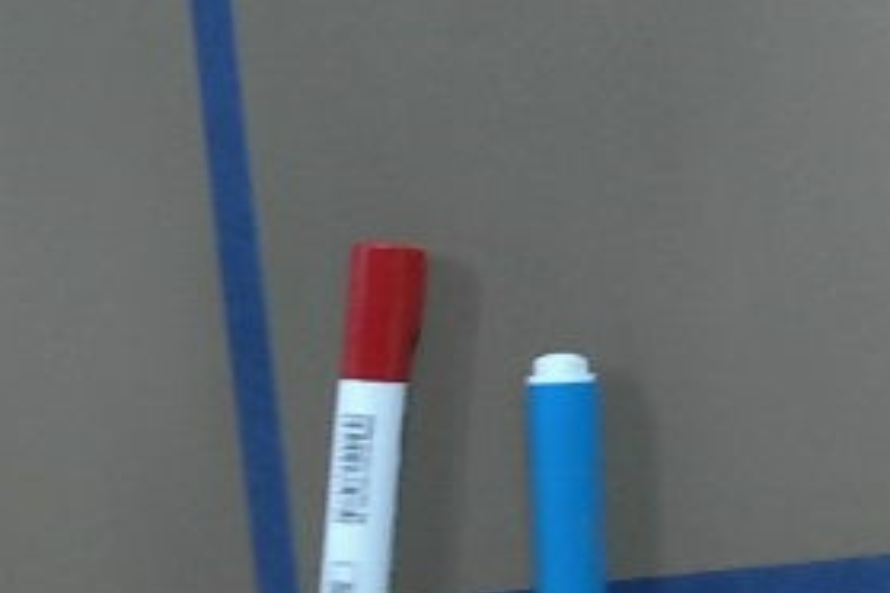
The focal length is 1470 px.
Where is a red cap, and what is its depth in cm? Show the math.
Location: (384, 301)
Opposite edges: (377, 380), (391, 244)
Size in the image = sqrt((391 - 377)^2 + (380 - 244)^2) = 137 px
Physical size: about 3.1 cm
Distance = focal length * physical size / size in the image = 1470 * 3.1 / 137 = 33.3 cm
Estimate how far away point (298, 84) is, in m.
0.347
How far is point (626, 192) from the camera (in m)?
0.336
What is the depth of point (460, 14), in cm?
34.4
